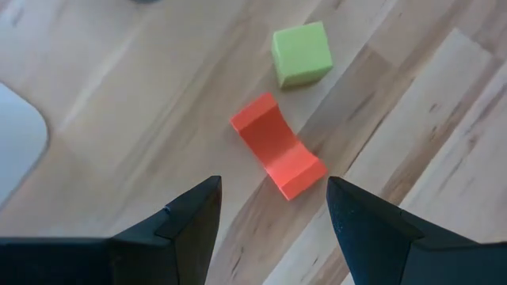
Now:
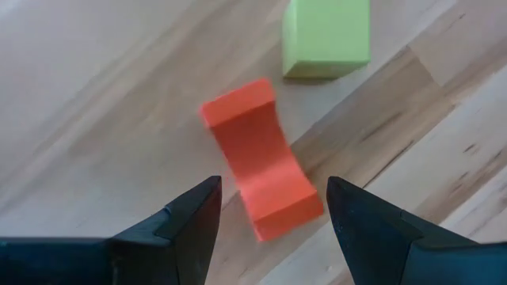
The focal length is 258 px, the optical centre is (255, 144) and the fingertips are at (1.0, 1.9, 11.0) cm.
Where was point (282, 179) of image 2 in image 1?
[294, 158]
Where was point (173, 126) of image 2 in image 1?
[212, 138]
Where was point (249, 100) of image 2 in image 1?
[260, 108]
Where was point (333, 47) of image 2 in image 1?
[307, 61]
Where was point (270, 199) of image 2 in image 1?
[289, 172]
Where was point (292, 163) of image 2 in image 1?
[300, 146]
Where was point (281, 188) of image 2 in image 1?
[295, 163]
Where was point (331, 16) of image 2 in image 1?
[301, 42]
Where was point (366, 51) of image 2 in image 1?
[329, 59]
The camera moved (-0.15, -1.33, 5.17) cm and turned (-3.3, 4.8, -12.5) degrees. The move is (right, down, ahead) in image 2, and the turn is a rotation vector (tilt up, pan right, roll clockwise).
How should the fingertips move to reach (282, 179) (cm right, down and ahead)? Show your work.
In image 1: (294, 158)
Lens distortion: small
Without the rotation = (294, 158) rotated by (3.3, -4.8, 12.5) degrees = (270, 149)
Disparity in y = 149 - 179 = -30 px
Pixels from centre = 149 - 144 = 5 px
Depth = (focal length * move down - pixels from centre * move ahead) / disparity = (258 * (-1.33) - 5 * 5.17) / (-30) = (-343.14 - 25.85) / (-30) = -368.99 / (-30) = 12.3 cm
Right of the camera = (x - centre x) * depth / focal length = (282 - 255) * 12.3 / 258 = 1.3 cm
Down from the camera = (y - centre y) * depth / focal length = (179 - 144) * 12.3 / 258 = 1.7 cm
From the fingertips = (right, down, depth) - fingertips = (1.3, 1.7, 12.3) - (1.0, 1.9, 11.0) = (0.3, -0.2, 1.3) cm
Between the fingers? maybe
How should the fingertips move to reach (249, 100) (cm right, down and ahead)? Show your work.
In image 1: (260, 108)
Lens distortion: small
Without the rotation = (260, 108) rotated by (3.3, -4.8, 12.5) degrees = (248, 92)
Disparity in y = 92 - 100 = -8 px, too small to triangulate
Estimated depth: about 10.2 cm
Right of the camera = (x - centre x) * depth / focal length = (249 - 255) * 10.2 / 258 = -0.2 cm
Down from the camera = (y - centre y) * depth / focal length = (100 - 144) * 10.2 / 258 = -1.7 cm
From the fingertips = (right, down, depth) - fingertips = (-0.2, -1.7, 10.2) - (1.0, 1.9, 11.0) = (-1.2, -3.6, -0.8) cm
Between the fingers? no
